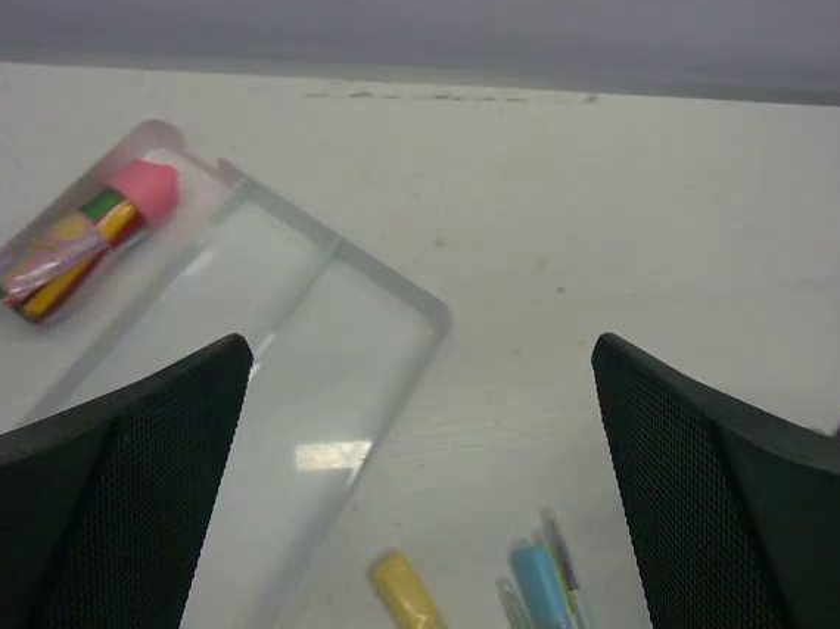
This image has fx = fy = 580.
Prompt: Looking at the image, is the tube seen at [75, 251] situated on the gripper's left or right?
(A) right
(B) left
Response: B

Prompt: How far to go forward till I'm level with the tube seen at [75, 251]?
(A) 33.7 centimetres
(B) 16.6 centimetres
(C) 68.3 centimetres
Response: B

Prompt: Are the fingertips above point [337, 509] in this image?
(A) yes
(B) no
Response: A

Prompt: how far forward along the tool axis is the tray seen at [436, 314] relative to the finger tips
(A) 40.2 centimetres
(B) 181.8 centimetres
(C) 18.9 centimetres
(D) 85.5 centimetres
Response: C

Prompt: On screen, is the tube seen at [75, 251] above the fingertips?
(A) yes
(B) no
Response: A

